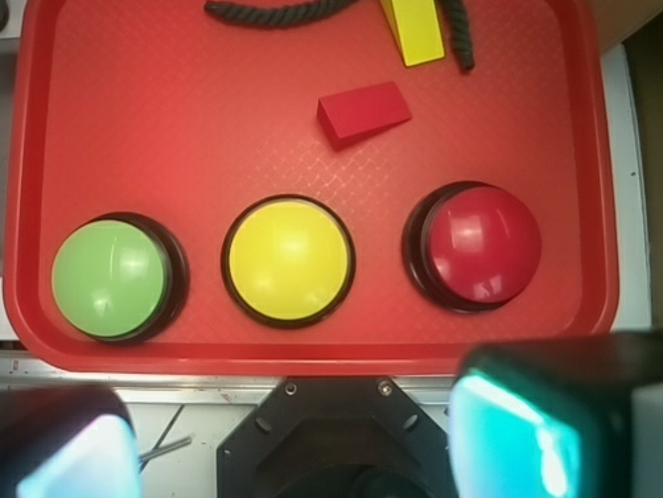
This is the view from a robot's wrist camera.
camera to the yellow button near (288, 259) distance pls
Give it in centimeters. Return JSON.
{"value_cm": 25.5}
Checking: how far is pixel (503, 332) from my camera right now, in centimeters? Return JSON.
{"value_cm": 29.9}
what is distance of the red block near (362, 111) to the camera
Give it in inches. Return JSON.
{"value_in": 11.2}
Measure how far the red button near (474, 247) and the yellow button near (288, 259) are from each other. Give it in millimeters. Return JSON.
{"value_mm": 110}
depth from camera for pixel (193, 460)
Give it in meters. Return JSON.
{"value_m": 0.276}
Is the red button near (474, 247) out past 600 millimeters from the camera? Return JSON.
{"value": false}
